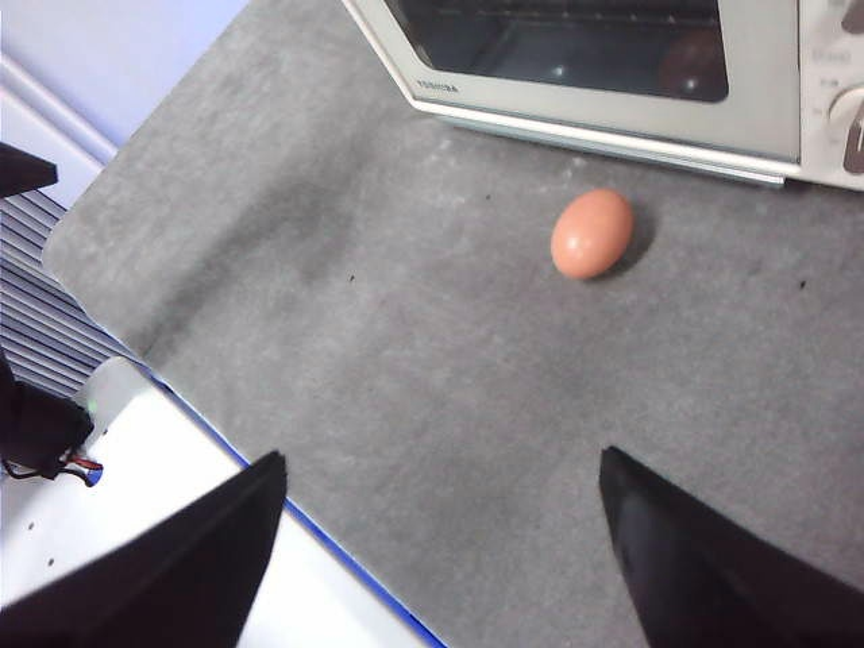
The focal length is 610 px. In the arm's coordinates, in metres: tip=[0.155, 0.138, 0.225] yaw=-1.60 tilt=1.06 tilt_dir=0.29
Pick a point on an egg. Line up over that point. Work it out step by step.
Egg: pixel (593, 235)
Where the gripper would land: (661, 622)
Offset right in the image ≈ 0.007 m (as if seen from straight overhead; perspective puts the point's pixel left of the landing spot)
Offset up in the image ≈ 0.195 m
Image right, in the arm's axes = (cos(yaw), sin(yaw)) = (cos(-1.60), sin(-1.60)) = (-0.029, -1.000)
Image up, in the arm's axes = (-sin(yaw), cos(yaw)) = (1.000, -0.029)
Move = offset right * image right + offset up * image up = 0.007 * (-0.029, -1.000) + 0.195 * (1.000, -0.029) = (0.195, -0.013) m
Target = tip + move = (0.155, 0.138) + (0.195, -0.013) = (0.350, 0.125) m
Length of the move = sqrt(0.195^2 + (-0.013)^2) = 0.195 m
Lined up to begin with (within 0.02 m)? 0.195 >= 0.02, so no
